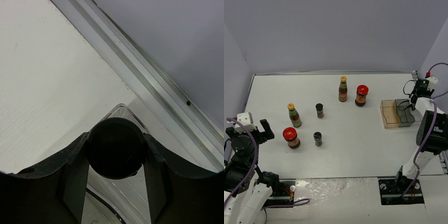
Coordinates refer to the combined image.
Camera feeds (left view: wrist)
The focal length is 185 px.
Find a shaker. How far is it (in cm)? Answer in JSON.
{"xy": [115, 148], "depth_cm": 12.4}
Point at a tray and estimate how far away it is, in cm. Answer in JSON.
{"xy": [126, 110], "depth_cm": 24.5}
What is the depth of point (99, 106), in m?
0.245
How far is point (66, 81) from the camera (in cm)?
24.9
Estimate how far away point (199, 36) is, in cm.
18.2
